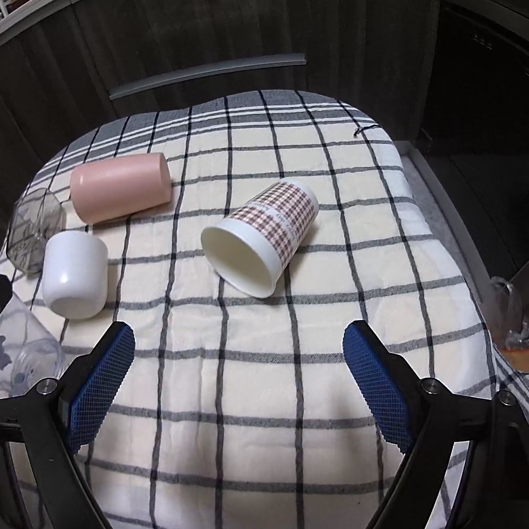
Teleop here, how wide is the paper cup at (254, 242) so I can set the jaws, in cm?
5.8 cm
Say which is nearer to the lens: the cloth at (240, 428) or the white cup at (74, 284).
The cloth is nearer.
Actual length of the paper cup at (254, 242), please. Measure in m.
close to 0.103 m
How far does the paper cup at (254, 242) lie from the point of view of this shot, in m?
0.204 m.
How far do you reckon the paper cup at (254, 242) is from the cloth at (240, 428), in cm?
~13.7 cm
